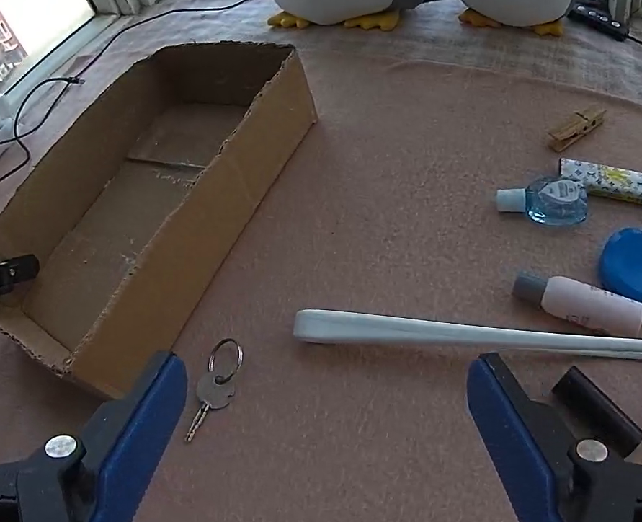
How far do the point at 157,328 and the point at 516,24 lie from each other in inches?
15.64

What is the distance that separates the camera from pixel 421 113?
1.033ft

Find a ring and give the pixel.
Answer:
(215, 384)

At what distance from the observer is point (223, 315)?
257 millimetres

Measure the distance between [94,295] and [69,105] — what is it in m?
0.35

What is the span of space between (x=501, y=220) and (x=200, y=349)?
191mm

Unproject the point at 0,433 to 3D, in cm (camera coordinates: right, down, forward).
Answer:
(-23.0, 12.7, 24.2)

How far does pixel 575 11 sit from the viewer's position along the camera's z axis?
1.143 feet

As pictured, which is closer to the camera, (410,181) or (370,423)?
(370,423)

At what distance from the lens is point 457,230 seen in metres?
0.25

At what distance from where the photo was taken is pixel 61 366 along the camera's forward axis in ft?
0.60

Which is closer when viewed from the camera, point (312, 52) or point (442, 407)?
point (442, 407)

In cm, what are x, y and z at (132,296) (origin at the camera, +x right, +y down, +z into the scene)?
(-9.4, 1.8, 20.8)

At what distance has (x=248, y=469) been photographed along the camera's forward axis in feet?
0.67

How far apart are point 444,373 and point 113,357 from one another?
167 mm

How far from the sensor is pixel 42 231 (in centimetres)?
30.9

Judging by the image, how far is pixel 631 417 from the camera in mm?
168

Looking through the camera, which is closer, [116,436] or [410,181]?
[116,436]
